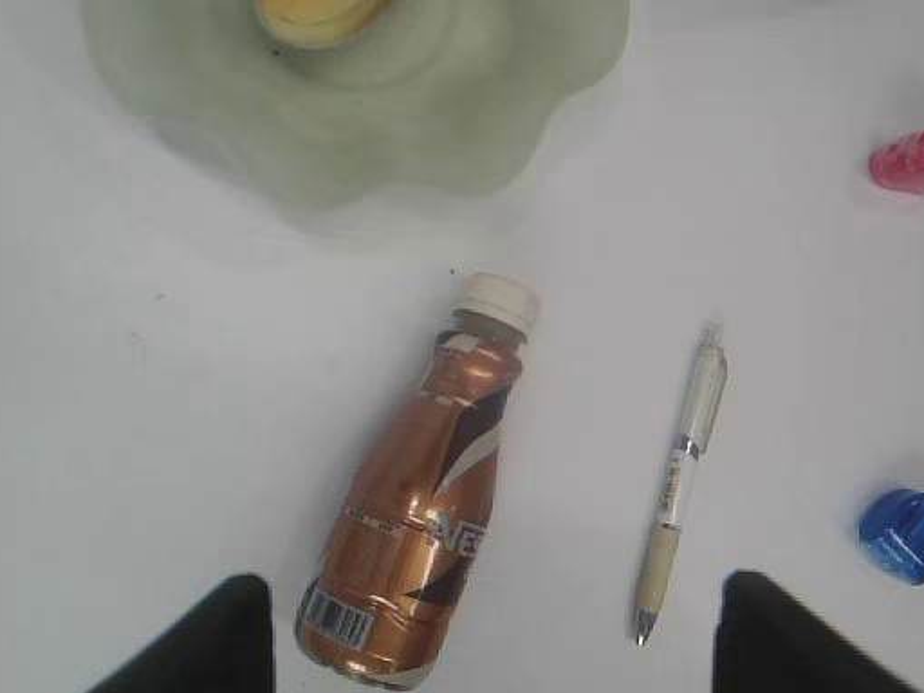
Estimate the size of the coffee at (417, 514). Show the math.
Physical span ≈ 16.4 cm
Endpoints: (349, 676), (516, 283)
Apparent span = √((516 − 349)² + (676 − 283)²) = 427 px
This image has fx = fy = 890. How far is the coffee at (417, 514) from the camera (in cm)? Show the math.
Depth = focal length × physical span ÷ apparent span = 890 × 16.4 ÷ 427 = 34.2 cm
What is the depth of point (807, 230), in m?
0.418
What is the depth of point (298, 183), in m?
0.379
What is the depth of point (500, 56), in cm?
38.3
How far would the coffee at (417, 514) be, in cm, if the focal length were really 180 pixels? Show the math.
Depth = focal length × physical span ÷ apparent span = 180 × 16.4 ÷ 427 = 6.9 cm
